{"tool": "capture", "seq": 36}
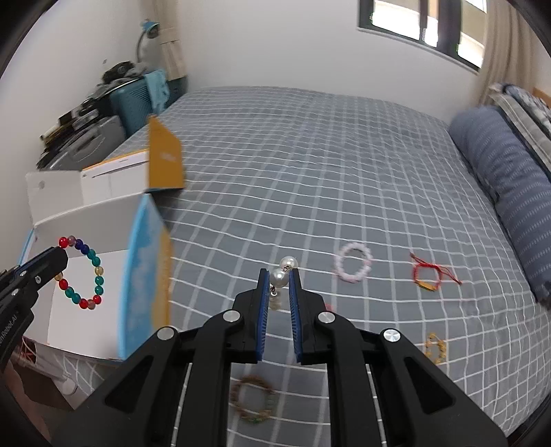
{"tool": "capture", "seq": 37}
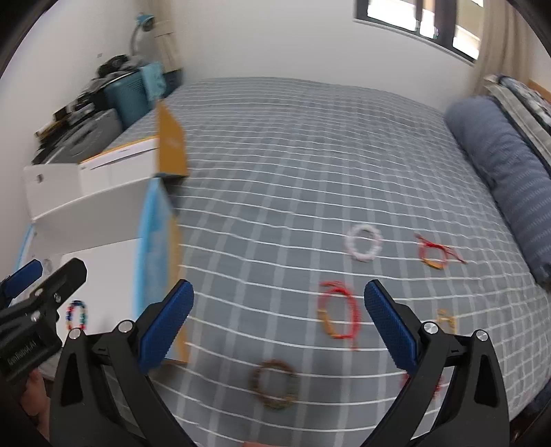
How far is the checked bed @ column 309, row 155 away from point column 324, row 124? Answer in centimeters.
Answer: Best guess: 22.7 cm.
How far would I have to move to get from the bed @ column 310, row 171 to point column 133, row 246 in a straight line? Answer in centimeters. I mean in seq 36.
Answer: They're about 43.3 cm apart.
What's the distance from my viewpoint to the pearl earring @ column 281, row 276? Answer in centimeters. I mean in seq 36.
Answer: Maybe 12.3 cm.
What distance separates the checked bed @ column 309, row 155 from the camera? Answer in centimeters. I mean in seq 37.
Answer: I'd estimate 52.8 cm.
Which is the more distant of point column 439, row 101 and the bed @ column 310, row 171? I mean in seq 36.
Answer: Point column 439, row 101 is farther.
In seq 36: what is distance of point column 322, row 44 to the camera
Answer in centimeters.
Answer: It's 74.5 cm away.
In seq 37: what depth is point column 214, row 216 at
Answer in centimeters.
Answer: That's 36.8 cm.
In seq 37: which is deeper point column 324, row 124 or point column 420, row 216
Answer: My answer is point column 324, row 124.
